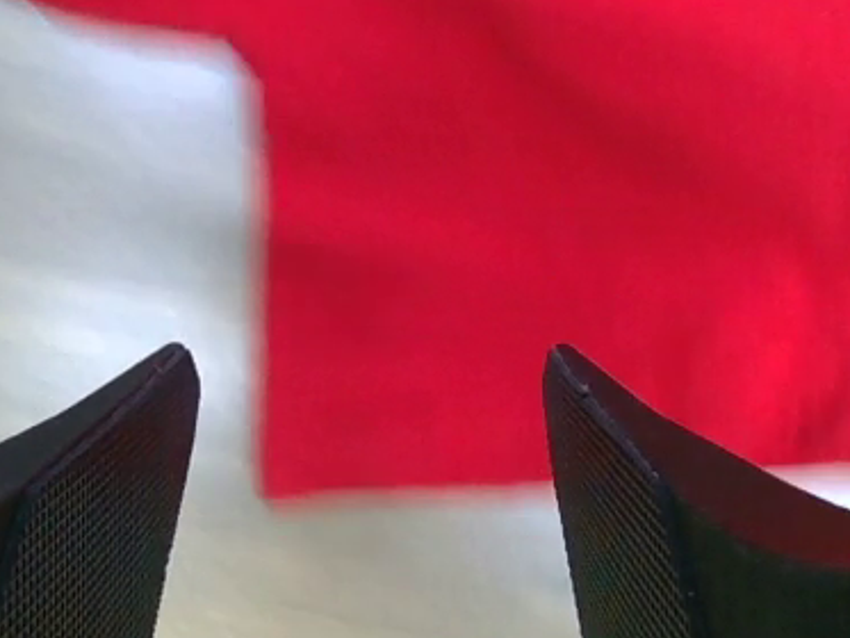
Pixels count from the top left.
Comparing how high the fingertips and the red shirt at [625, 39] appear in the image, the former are lower.
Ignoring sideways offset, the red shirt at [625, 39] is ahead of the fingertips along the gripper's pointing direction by 8.2 cm.
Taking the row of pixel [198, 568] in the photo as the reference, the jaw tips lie above it.
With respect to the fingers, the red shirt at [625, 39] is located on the right.
